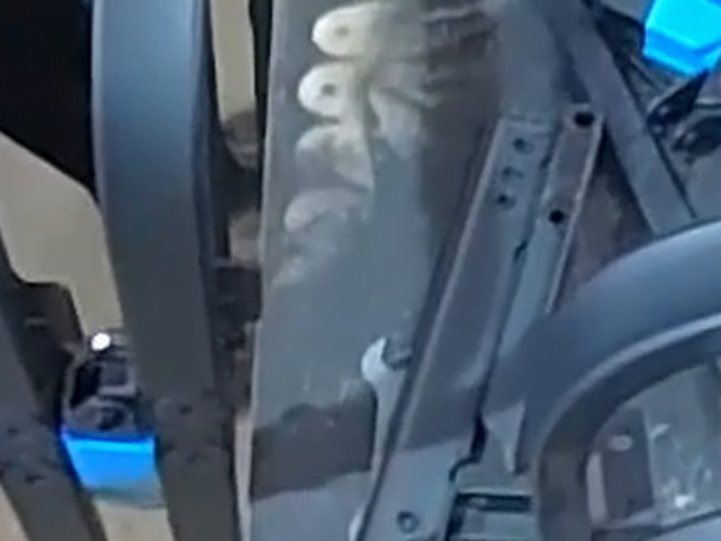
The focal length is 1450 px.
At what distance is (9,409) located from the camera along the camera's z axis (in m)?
0.54

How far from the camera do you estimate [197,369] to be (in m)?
0.53

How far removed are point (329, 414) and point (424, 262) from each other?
86 millimetres

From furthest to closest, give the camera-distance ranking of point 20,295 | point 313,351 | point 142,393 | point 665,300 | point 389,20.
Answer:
point 389,20
point 313,351
point 142,393
point 20,295
point 665,300

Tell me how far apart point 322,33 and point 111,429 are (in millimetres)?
299

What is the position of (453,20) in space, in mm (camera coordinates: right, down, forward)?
(49, -133, 765)

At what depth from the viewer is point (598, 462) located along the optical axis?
42.0cm

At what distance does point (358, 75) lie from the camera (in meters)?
0.76

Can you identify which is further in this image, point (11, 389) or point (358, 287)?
point (358, 287)

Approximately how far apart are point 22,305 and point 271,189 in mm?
246

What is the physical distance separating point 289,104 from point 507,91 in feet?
0.37

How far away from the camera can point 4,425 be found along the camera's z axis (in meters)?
0.55

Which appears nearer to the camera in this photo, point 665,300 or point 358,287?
point 665,300

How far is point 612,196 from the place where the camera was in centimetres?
69.6

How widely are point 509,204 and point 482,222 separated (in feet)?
0.06

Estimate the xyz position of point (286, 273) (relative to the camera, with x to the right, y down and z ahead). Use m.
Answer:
(-0.035, 0.001, 0.709)

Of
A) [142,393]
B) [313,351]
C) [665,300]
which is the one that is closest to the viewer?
[665,300]

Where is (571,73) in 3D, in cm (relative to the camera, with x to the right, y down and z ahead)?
(10.7, -10.0, 72.8)

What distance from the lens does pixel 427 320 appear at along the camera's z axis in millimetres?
678

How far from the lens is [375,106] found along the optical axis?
29.48 inches

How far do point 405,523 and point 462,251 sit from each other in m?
0.14

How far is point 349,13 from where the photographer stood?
78.3 centimetres
